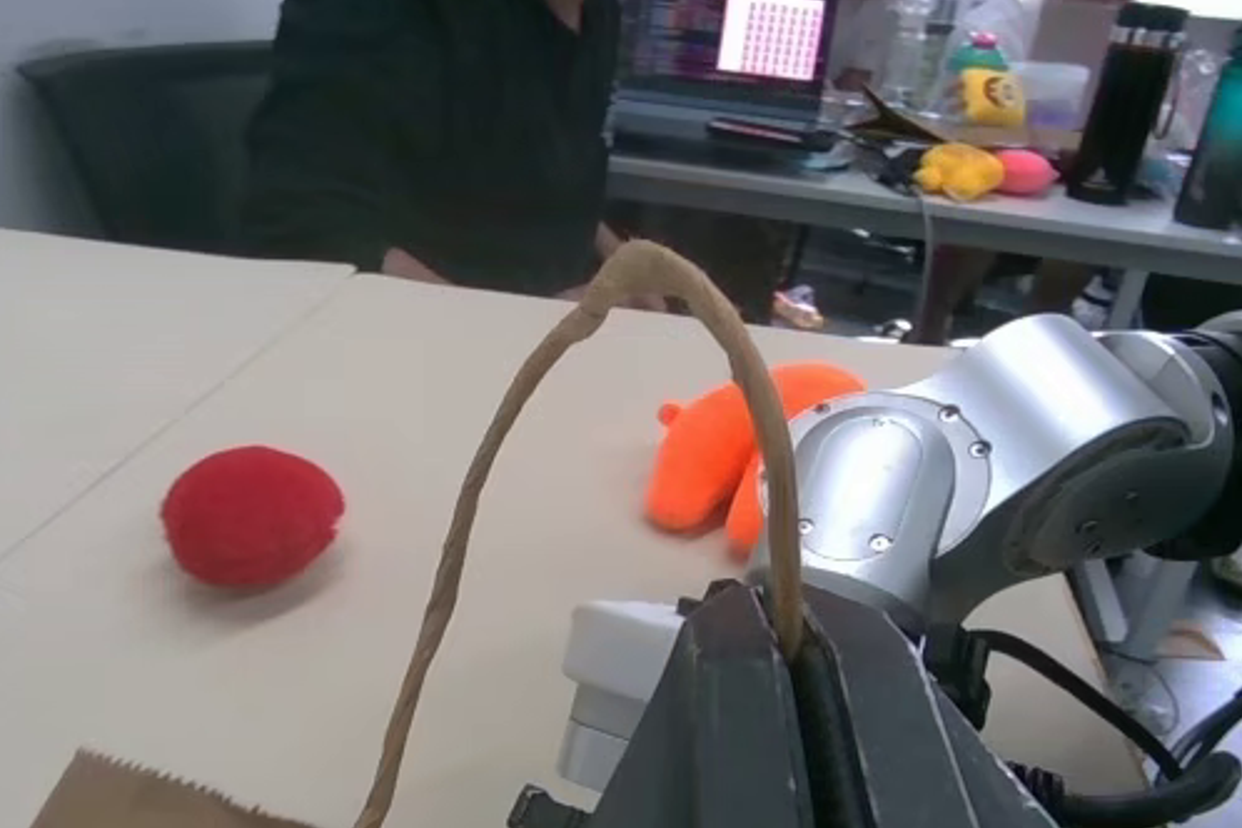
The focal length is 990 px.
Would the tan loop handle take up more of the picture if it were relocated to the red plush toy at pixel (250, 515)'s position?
no
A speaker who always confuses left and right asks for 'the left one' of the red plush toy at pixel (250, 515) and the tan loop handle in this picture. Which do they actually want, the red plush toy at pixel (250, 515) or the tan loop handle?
the tan loop handle
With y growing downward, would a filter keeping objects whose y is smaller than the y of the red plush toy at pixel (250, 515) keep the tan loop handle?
yes
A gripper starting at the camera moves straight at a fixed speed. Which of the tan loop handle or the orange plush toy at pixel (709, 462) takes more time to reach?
the orange plush toy
